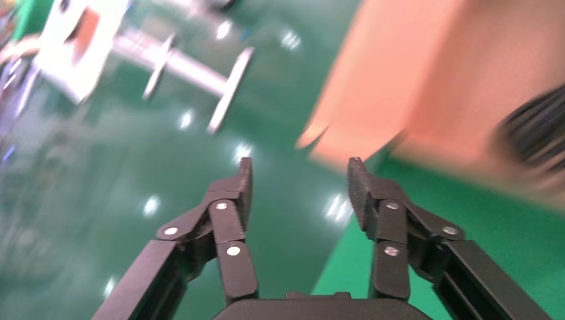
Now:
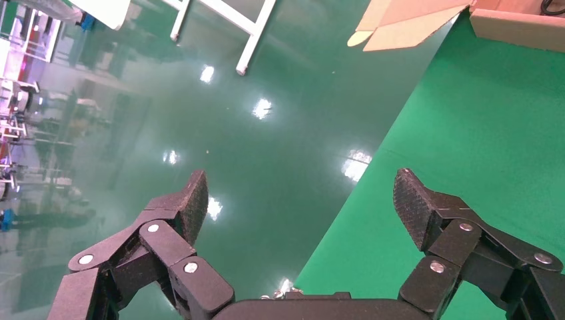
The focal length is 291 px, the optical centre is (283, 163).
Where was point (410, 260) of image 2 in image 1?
out of view
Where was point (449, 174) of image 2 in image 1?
hidden
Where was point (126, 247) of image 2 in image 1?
on the gripper
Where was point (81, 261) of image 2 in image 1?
on the gripper
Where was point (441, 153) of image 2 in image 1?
hidden
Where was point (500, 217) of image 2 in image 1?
out of view
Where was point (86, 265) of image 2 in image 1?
on the gripper
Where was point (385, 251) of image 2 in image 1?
out of view
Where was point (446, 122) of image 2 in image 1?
hidden
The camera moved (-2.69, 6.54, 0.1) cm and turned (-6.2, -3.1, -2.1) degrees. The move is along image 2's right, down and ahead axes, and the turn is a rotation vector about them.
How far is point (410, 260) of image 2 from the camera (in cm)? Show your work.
In image 1: out of view, so can't triangulate
Depth ≈ 31.9 cm
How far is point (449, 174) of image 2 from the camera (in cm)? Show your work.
In image 1: hidden, so can't triangulate
Depth ≈ 30.4 cm
